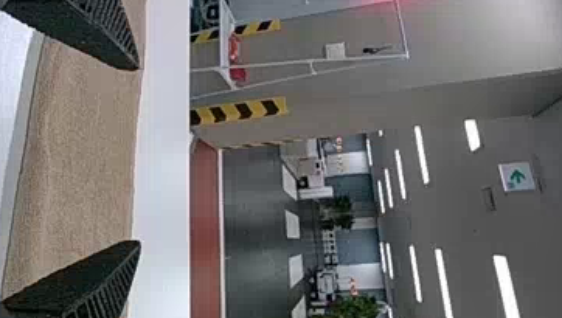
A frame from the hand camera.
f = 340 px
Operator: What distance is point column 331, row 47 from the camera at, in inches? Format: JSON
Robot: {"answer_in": 91.0}
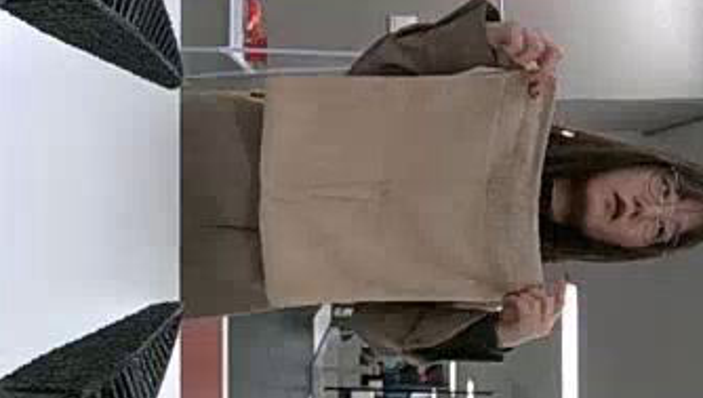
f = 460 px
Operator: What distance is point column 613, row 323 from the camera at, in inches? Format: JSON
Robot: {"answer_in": 125.1}
